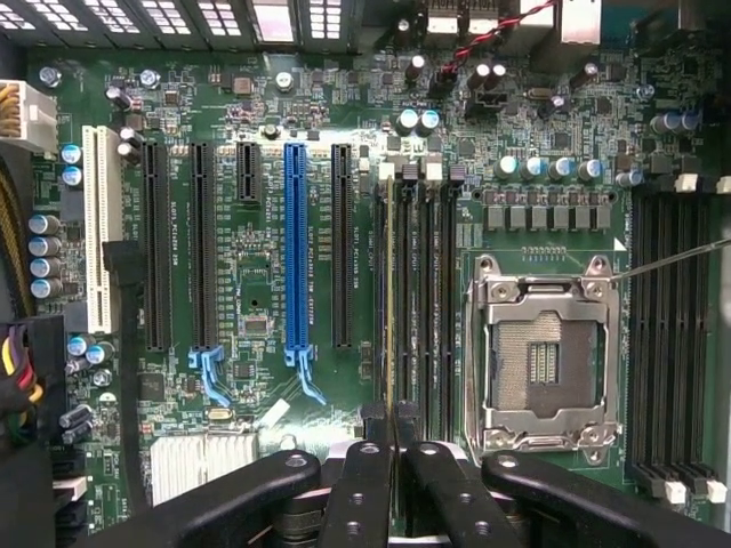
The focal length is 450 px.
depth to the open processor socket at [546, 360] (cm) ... 21.3
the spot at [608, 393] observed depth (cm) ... 21.6
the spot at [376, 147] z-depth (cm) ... 20.5
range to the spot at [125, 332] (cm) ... 18.5
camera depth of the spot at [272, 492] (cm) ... 9.0
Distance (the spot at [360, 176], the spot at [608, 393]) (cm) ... 15.8
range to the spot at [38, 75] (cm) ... 19.3
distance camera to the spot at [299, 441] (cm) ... 20.8
